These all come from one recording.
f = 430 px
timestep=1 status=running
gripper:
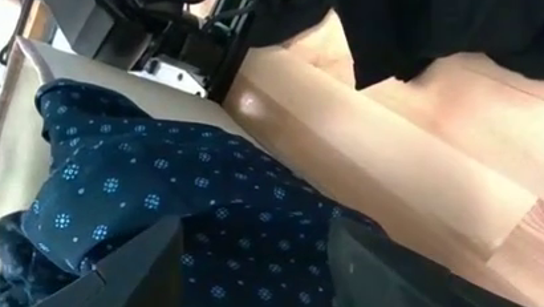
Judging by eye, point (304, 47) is 38.0 centimeters from the camera.
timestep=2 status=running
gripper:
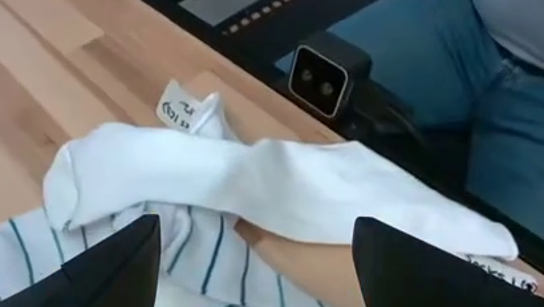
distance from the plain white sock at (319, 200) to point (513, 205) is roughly 39.8 centimeters
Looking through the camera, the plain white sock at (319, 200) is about 26.9 centimeters away.
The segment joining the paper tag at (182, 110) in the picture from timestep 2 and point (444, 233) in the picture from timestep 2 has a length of 18.0 centimeters.
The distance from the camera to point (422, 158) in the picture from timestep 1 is 28.1 centimeters.
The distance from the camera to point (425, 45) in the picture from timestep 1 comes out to 26.7 centimeters.
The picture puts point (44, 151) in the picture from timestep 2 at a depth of 28.5 centimeters.
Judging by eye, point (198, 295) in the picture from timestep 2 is 21.4 centimeters from the camera.
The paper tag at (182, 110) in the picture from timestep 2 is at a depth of 29.4 centimeters.
